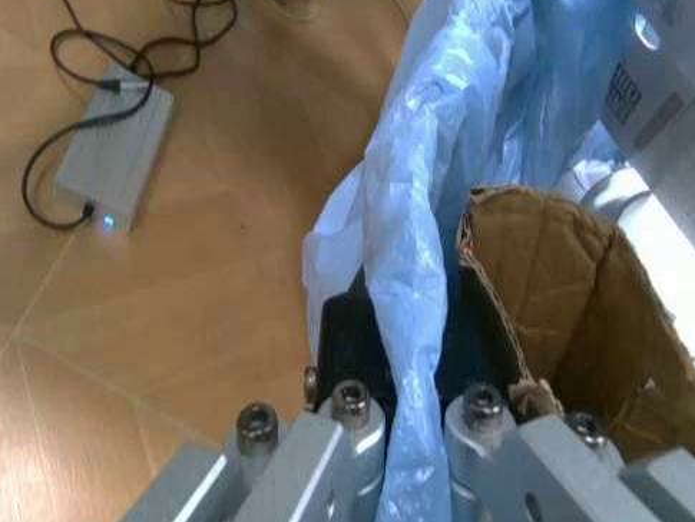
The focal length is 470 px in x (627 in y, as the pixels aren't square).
Question: Of pixel column 267, row 46 and pixel column 219, row 390, which has the smaller depth?
Answer: pixel column 219, row 390

Question: How far from pixel column 219, row 32 is pixel column 219, row 390? Report lengths in centimetres. A rough figure will do.
Answer: approximately 71 cm

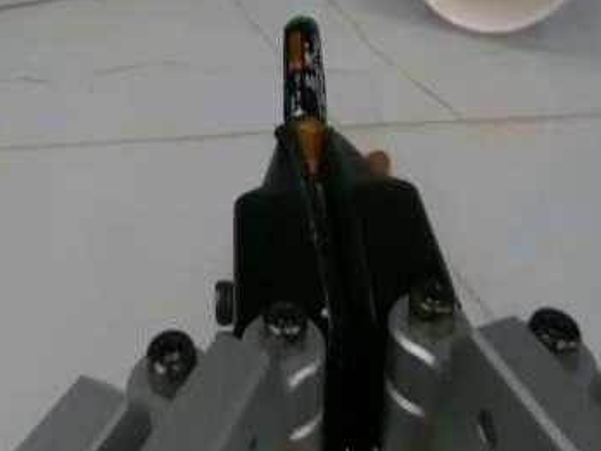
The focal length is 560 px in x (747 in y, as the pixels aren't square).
Question: Of pixel column 332, row 308 and pixel column 577, row 284, which has the smaller depth?
Answer: pixel column 332, row 308

Question: How far from pixel column 268, row 358 is pixel column 332, row 308? Report lengths in centimetres. A rough figure will do.
Answer: approximately 2 cm

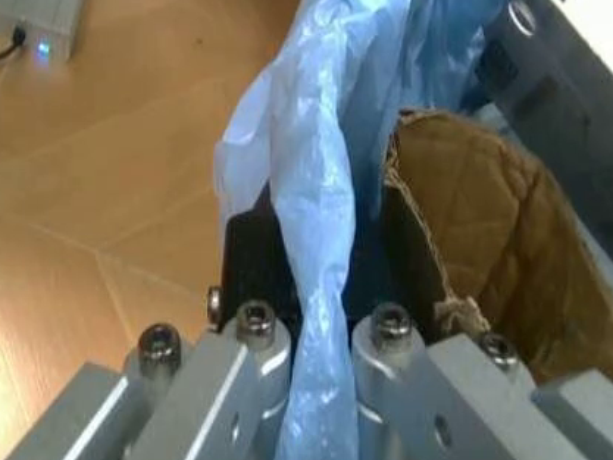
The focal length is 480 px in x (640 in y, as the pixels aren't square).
Question: How far from pixel column 15, row 385 is pixel column 84, row 277? Report lengths in centimetres. A rough figure will do.
Answer: approximately 13 cm

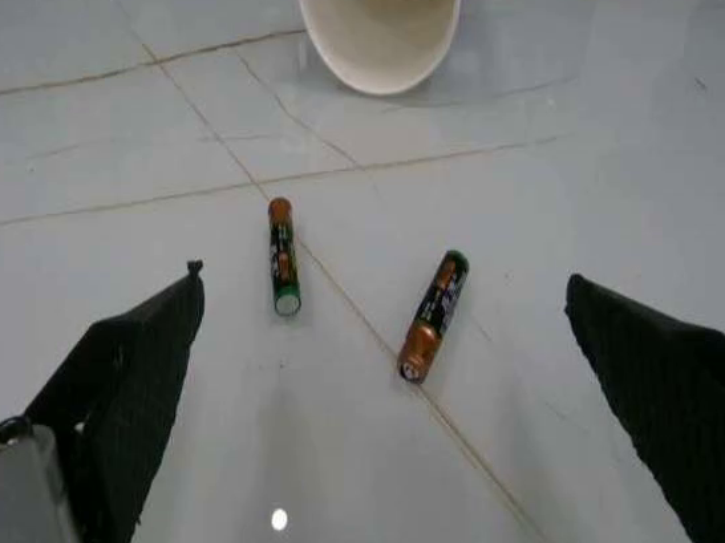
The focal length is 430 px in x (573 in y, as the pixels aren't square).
Question: How far from pixel column 3, row 122 is the blue-white paper cup seen at column 380, row 20? Report lengths in centimetres. A rough figure will do.
Answer: approximately 23 cm

